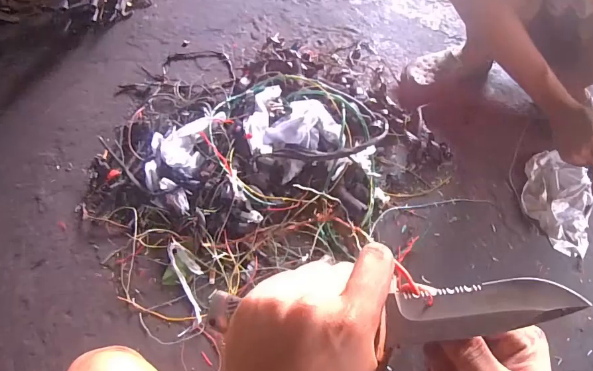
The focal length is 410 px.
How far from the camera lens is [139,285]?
0.816 m

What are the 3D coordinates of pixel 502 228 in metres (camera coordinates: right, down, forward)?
(0.450, 0.090, 0.809)

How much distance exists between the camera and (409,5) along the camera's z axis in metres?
1.160

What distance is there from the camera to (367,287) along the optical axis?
8.37 inches

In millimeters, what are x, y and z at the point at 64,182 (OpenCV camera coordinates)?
(-612, -18, 948)

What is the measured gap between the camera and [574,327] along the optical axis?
0.687 m

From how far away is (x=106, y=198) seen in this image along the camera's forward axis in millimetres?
914

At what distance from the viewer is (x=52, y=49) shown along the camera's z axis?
1176 mm

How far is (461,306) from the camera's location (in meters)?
0.207

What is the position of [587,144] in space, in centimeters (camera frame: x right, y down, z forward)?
(41.3, -6.8, 47.4)

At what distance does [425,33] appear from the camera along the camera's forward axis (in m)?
1.102

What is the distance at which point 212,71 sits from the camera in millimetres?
1069
